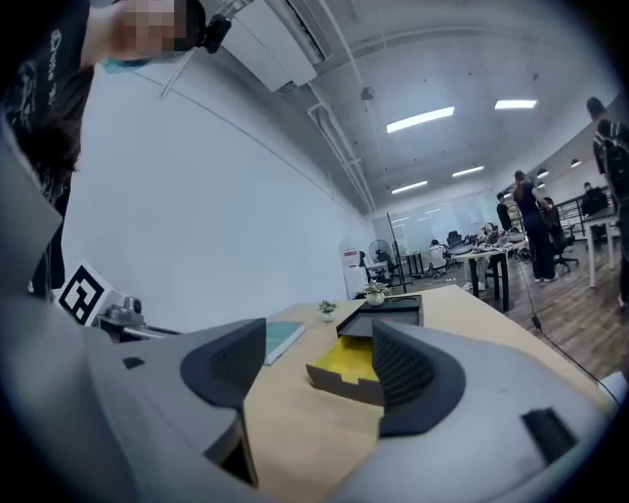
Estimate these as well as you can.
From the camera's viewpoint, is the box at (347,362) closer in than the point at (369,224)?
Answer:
Yes.
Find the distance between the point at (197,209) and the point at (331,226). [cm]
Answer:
195.1
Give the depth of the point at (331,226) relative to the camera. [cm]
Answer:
239.7
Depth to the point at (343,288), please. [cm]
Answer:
224.1
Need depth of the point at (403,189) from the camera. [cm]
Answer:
456.5
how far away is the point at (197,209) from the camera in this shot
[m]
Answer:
0.654
